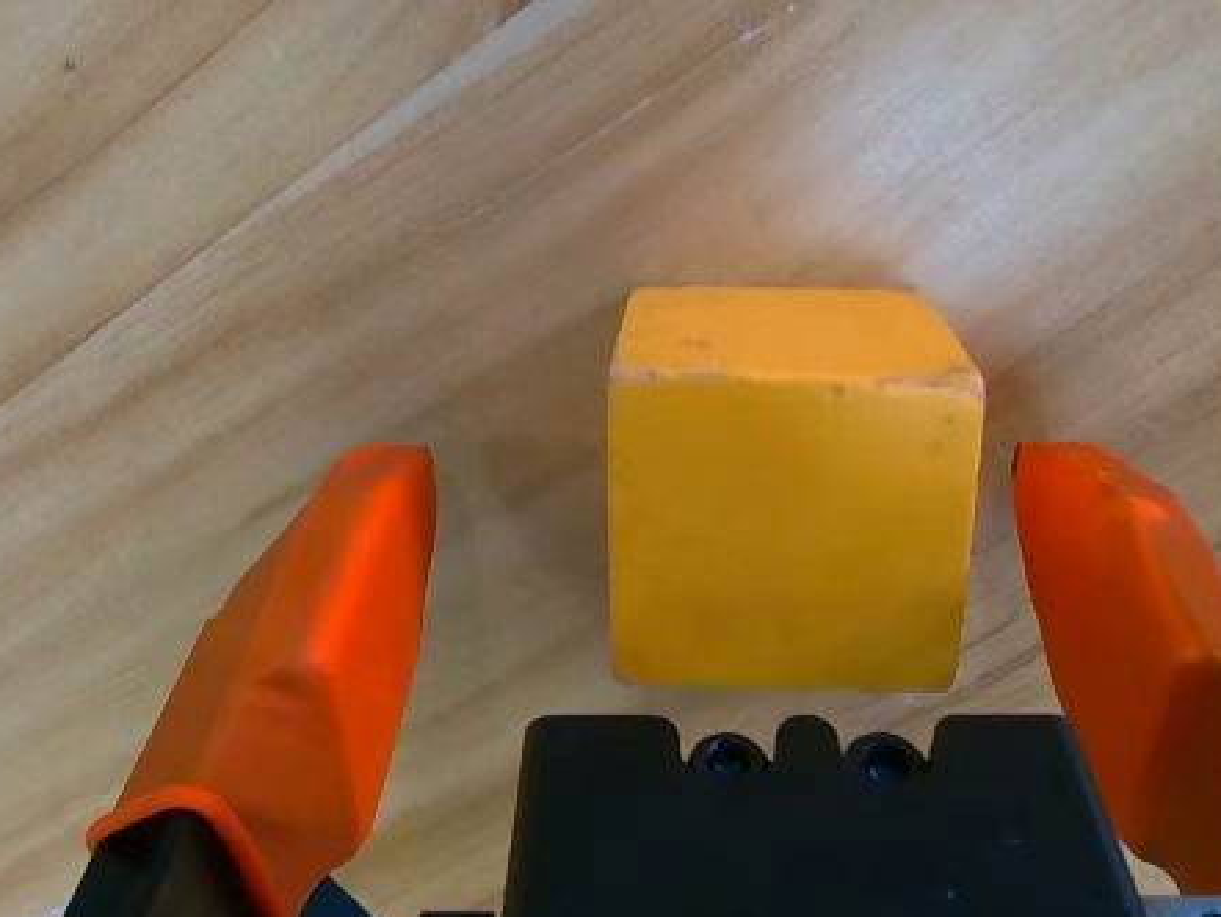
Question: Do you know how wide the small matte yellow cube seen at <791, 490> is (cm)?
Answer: 4.0

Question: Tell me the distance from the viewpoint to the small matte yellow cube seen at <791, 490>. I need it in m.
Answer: 0.116

